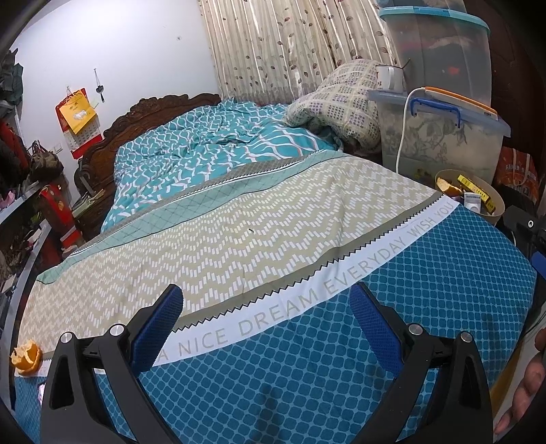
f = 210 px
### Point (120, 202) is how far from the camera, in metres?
approx. 0.696 metres

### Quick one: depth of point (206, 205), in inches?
approx. 19.8 inches

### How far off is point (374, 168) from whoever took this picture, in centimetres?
approx. 46.5 centimetres

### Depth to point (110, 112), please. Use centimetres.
approx. 139.8 centimetres

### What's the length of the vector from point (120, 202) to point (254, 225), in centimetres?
approx. 66.1 centimetres

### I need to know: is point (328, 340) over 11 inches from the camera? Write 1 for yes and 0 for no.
0

